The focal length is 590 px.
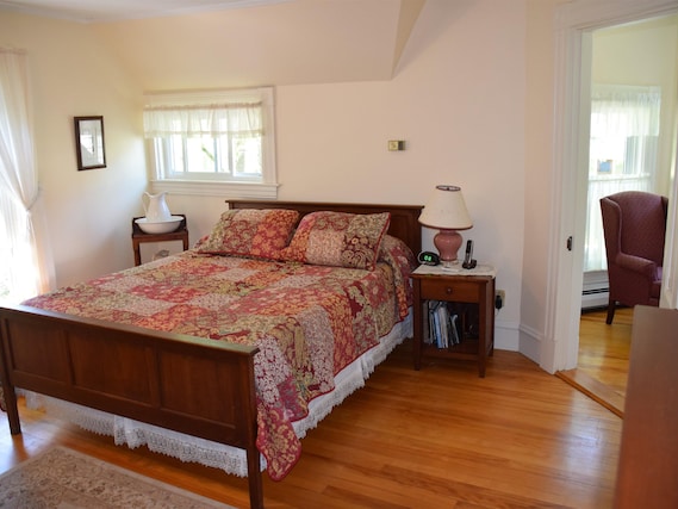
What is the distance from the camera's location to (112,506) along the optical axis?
2470mm

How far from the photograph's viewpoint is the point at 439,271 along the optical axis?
362 cm

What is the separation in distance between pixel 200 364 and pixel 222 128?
2.64 m

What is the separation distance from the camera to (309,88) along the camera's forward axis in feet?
14.0

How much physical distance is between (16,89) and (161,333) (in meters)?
2.30

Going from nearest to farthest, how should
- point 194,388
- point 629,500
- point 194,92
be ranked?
1. point 629,500
2. point 194,388
3. point 194,92

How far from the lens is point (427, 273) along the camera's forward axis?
3584 mm

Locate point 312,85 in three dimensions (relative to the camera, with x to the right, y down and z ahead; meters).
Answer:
(-0.19, -1.22, 4.23)

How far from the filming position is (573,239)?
3443 millimetres

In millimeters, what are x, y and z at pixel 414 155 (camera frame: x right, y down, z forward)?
(515, -677, 3997)

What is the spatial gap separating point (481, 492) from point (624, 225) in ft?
9.18

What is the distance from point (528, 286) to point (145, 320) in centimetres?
236

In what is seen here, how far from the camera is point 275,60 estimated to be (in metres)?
4.14

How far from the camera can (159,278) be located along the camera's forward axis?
3520mm

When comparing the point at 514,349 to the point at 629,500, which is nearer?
the point at 629,500

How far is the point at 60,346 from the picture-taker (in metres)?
2.80

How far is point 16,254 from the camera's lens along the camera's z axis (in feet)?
12.8

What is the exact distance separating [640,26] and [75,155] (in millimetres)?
4391

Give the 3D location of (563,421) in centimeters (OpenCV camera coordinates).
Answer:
(116, 86, 301)

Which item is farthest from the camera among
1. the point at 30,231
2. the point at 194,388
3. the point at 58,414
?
the point at 30,231

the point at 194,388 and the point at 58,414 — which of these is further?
the point at 58,414

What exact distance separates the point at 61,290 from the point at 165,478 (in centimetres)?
125
